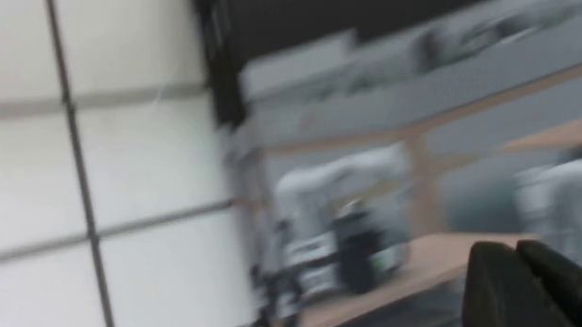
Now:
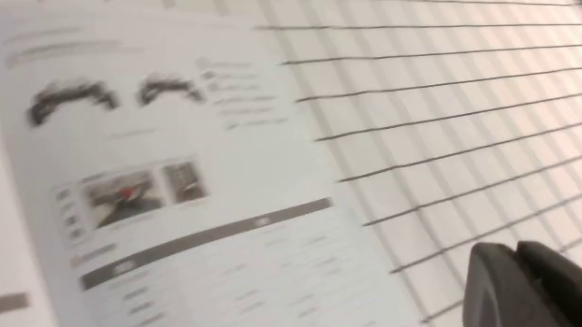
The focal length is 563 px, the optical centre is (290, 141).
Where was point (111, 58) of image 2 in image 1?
out of view
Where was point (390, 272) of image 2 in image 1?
out of view
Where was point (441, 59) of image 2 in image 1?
out of view
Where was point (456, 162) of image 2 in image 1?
out of view
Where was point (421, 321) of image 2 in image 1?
out of view
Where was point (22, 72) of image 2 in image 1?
out of view
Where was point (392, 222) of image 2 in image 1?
out of view
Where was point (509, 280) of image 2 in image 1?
on the gripper
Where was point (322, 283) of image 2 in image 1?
hidden
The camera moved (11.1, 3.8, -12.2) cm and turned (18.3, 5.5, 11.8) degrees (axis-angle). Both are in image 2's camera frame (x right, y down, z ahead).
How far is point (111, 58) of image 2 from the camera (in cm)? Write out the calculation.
In image 1: out of view, so can't triangulate
Depth by eye ≈ 43.8 cm
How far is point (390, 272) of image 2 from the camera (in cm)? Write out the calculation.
In image 1: out of view, so can't triangulate
Depth by eye ≈ 44.6 cm
